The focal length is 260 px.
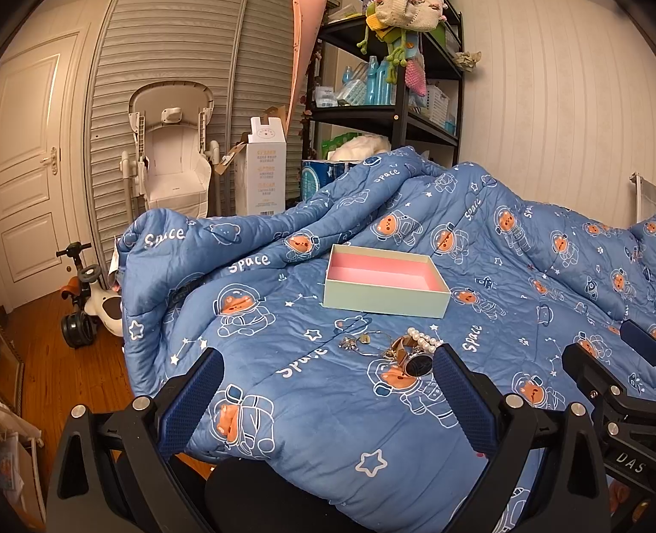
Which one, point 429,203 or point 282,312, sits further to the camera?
point 429,203

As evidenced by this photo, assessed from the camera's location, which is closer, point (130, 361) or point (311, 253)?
point (130, 361)

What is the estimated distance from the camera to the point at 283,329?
0.34 meters

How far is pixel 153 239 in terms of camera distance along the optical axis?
0.34 m

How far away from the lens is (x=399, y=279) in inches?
19.99

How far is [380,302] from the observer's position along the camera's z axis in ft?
1.29

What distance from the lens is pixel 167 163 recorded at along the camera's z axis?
1.14 m

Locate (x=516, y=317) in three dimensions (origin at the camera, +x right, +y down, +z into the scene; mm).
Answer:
(360, 94, 400)

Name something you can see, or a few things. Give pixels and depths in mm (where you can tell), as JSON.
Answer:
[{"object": "blue quilt", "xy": [311, 395], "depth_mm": 242}, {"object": "knitted bag", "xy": [408, 6]}, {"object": "tall white carton", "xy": [266, 165], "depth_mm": 693}, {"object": "open box", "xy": [384, 280]}, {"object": "white baby seat", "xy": [173, 155], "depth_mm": 1157}, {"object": "small ride-on toy", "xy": [87, 301]}]

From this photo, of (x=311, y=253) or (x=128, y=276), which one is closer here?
(x=128, y=276)

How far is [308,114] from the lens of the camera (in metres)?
1.03

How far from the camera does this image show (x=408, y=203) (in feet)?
1.87

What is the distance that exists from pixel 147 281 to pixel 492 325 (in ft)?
1.82

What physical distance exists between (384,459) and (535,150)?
63.52 inches

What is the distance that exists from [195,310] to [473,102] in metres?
1.72

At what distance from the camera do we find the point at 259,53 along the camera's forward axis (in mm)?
1296

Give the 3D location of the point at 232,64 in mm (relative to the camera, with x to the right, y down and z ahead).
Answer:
(-599, -1272, 1197)

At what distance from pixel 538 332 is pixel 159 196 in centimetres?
144.2
